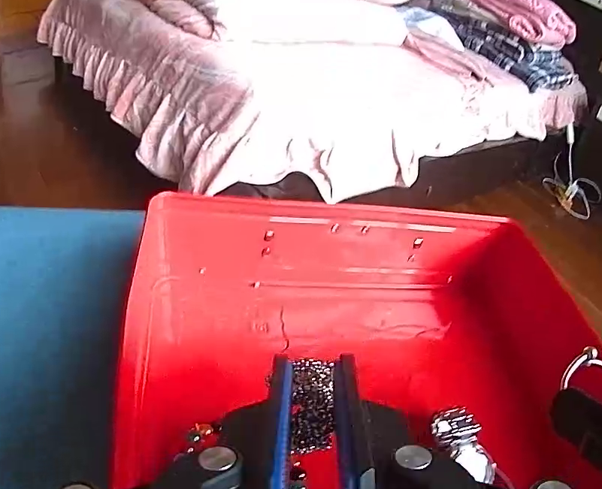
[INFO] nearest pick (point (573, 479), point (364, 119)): point (573, 479)
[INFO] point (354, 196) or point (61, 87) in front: point (354, 196)
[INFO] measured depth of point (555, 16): 1310 millimeters
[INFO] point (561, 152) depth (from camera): 1828 millimeters
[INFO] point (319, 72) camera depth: 923 millimeters
